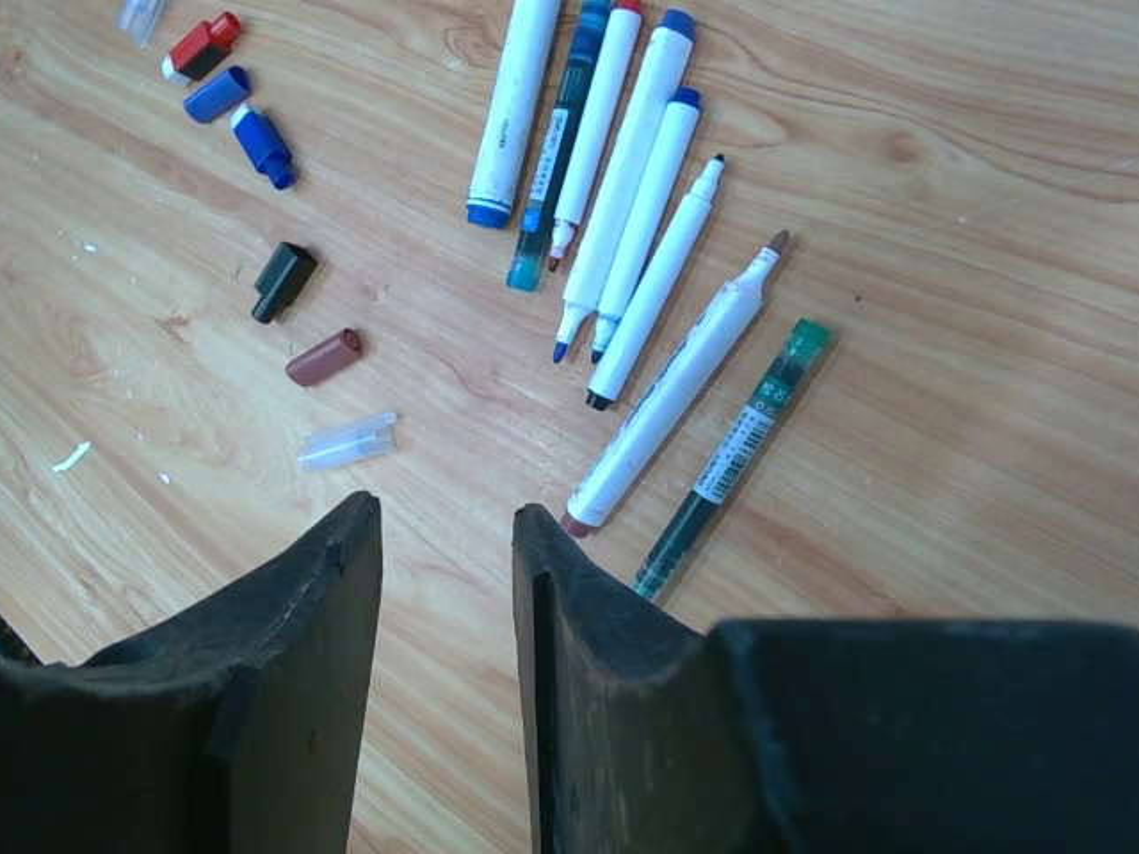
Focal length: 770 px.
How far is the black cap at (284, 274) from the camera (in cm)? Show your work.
Actual span ~ 3.5 cm
Edges: (258, 319), (301, 247)
Span in pixels = sqrt((301 - 258)**2 + (319 - 247)**2) = 84 px
Depth = focal length * actual span / span in pixels = 770 * 3.5 / 84 = 32.1 cm
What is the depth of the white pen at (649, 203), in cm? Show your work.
Actual span ~ 8.7 cm
Edges: (593, 362), (691, 88)
Span in pixels = sqrt((691 - 593)**2 + (362 - 88)**2) = 291 px
Depth = focal length * actual span / span in pixels = 770 * 8.7 / 291 = 23.0 cm
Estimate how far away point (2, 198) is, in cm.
41.6
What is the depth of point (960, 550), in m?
0.203
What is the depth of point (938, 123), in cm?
20.4
